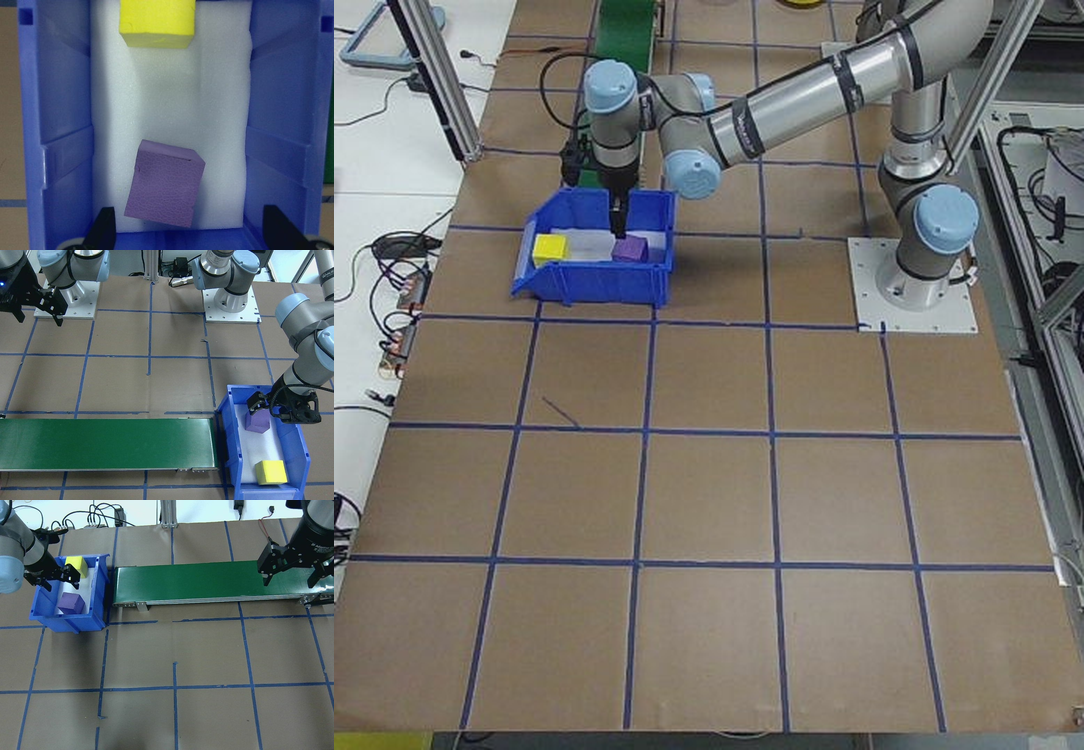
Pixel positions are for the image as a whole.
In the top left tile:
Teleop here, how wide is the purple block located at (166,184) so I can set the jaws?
Roughly 5.8 centimeters.

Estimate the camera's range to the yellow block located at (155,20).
Roughly 19.8 centimeters.

